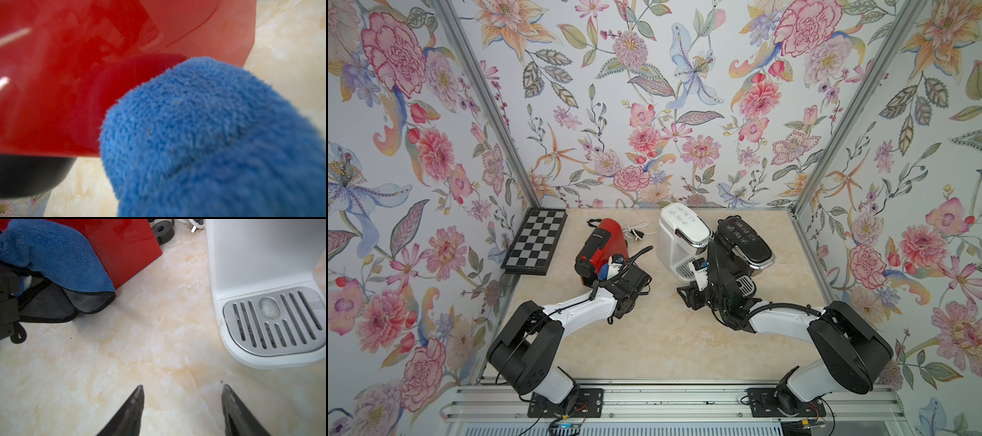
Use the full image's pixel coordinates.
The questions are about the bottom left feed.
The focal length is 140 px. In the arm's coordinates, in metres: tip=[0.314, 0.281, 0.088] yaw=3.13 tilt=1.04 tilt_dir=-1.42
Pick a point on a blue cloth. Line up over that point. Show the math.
Blue cloth: at (52, 256)
Spot straight below the gripper: (200, 399)
Offset right in the image ≈ -0.158 m
Offset up in the image ≈ 0.141 m
Image right, in the arm's axes = (cos(yaw), sin(yaw)) = (cos(3.13), sin(3.13)) = (-1.000, 0.012)
Image up, in the arm's axes = (-sin(yaw), cos(yaw)) = (-0.012, -1.000)
Move = offset right × image right + offset up × image up = -0.158 × (-1.000, 0.012) + 0.141 × (-0.012, -1.000) = (0.156, -0.143) m
Goal = tip + move = (0.314, 0.281) + (0.156, -0.143) = (0.470, 0.138) m
Distance to move = √(0.156² + (-0.143)²) = 0.212 m
Lined up to begin with (within 0.02 m)? 0.212 ≥ 0.02, so no
